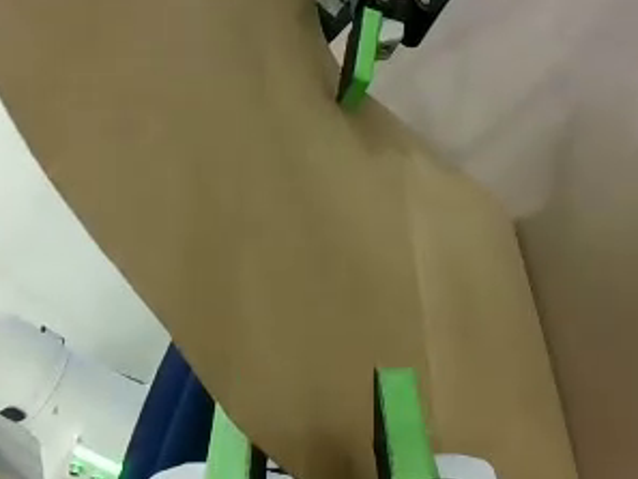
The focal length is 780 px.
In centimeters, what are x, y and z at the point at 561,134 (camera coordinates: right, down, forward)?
(13.6, -5.8, 41.6)

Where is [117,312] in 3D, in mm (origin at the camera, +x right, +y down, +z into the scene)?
(-503, 185, 1892)

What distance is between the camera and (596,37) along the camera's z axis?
44.1 cm

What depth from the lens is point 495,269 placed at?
0.332m

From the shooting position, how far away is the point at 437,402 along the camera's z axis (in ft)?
0.741

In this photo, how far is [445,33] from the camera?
2.047 ft

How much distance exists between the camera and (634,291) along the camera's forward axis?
0.308 m

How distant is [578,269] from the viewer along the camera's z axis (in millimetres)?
344

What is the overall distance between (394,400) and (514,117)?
348 millimetres

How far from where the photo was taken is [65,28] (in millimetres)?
110

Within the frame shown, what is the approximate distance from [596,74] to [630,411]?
21.9 centimetres

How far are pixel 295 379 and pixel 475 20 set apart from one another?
0.491 metres

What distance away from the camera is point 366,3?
327 mm

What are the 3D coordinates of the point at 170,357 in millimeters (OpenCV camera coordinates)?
(-67, 54, 345)

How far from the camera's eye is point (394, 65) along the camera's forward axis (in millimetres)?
666

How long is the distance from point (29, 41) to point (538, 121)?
38.1 centimetres
